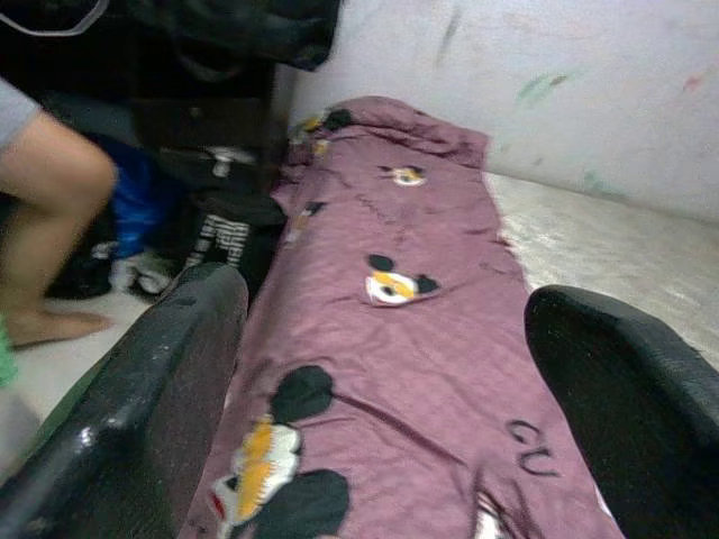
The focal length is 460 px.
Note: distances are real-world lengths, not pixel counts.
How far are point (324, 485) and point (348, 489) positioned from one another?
25 millimetres

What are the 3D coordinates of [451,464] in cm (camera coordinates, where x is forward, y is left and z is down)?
(47.5, -9.1, 20.3)

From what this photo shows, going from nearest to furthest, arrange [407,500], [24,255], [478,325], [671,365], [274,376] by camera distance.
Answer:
[671,365] < [407,500] < [274,376] < [478,325] < [24,255]

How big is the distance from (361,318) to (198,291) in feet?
1.915

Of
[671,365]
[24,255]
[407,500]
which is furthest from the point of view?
[24,255]

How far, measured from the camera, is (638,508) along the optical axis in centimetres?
6.8

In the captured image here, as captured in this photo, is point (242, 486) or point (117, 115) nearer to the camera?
point (242, 486)

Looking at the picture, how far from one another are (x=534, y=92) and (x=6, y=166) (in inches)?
49.37

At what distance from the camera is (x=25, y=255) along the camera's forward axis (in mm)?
864

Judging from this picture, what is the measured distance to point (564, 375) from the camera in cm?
8.8

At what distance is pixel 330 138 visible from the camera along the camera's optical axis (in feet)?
4.023

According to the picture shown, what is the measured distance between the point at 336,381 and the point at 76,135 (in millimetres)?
641

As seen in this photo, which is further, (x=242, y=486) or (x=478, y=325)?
(x=478, y=325)

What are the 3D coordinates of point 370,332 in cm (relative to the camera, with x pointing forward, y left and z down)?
(63.7, -1.0, 8.9)

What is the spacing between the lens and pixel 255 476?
18.48 inches

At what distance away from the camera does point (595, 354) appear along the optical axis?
78 millimetres

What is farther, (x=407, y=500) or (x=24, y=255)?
(x=24, y=255)

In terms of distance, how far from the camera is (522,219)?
3.774 ft

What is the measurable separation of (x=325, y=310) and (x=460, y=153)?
0.793m

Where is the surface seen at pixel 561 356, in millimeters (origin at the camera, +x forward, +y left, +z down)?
(89, -39, 17)

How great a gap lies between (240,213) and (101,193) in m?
0.280

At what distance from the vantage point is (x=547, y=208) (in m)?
1.251

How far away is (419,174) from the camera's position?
114.5 centimetres
